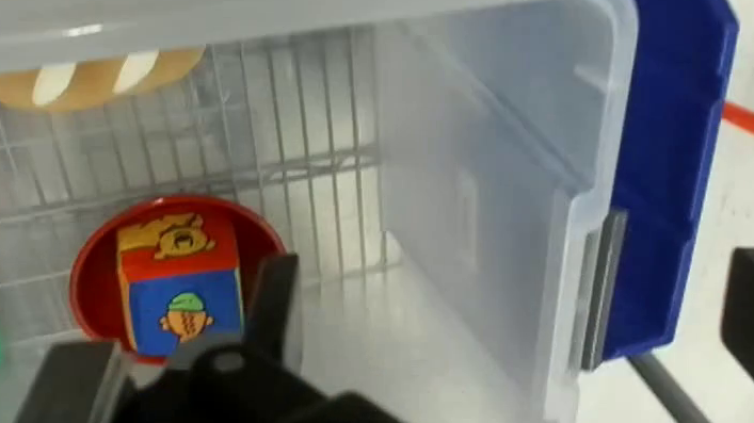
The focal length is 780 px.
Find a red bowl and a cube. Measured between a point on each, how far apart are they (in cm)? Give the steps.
Red bowl: at (94, 280), depth ~ 56.4 cm
Cube: at (179, 248), depth ~ 53.9 cm
Offset in the image plane ~ 7.2 cm
Depth offset = 56.4 - 53.9 = 2.5 cm
Straight-line distance = sqrt(offset in the image plane**2 + depth offset**2) = sqrt(7.2**2 + 2.5**2) = 7.6 cm
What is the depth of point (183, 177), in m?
0.588
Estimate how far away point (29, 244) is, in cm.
58.4
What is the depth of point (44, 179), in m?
0.559
